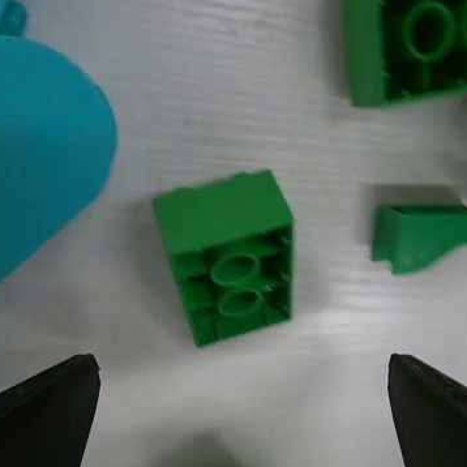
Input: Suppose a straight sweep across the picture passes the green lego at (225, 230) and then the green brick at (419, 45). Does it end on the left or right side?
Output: right
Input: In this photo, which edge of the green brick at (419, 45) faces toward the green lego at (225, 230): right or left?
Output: left
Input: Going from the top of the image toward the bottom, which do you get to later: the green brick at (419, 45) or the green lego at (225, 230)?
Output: the green lego
